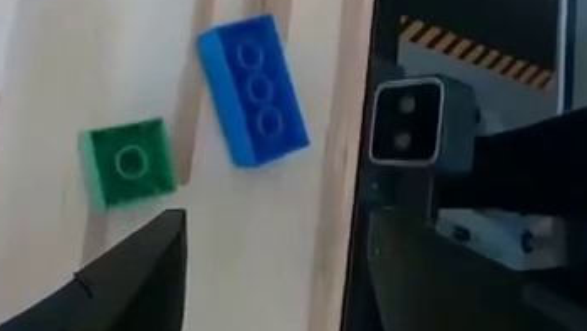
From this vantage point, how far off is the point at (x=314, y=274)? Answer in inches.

11.5

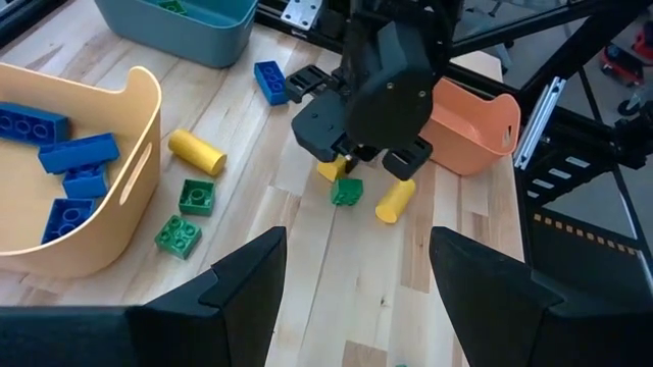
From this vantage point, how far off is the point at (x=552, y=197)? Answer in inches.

28.7

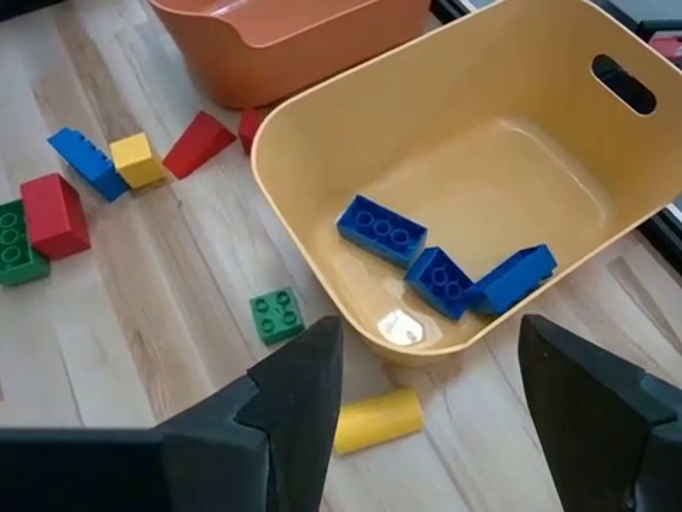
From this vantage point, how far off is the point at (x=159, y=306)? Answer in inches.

14.6

